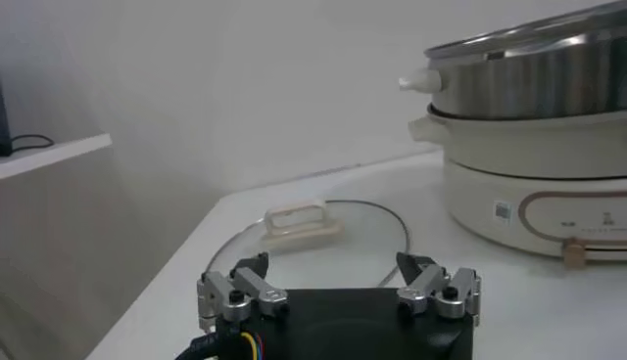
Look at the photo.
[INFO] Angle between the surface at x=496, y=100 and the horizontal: 89 deg
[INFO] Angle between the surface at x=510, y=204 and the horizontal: 88 deg
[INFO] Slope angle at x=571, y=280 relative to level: 0 deg
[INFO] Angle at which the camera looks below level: 19 deg
